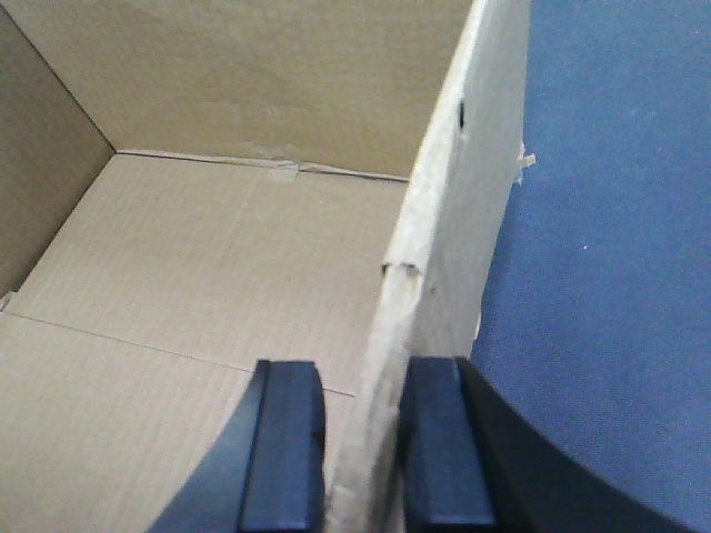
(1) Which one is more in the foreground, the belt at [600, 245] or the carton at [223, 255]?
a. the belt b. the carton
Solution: b
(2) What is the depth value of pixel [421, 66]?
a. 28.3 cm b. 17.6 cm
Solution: a
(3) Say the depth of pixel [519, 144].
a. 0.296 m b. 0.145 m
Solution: a
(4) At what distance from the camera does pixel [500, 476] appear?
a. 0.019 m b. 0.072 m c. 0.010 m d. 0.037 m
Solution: b
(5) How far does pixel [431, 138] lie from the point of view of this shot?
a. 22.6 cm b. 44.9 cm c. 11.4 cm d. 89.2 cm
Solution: c
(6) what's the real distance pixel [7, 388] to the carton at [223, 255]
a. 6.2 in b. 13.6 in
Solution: a
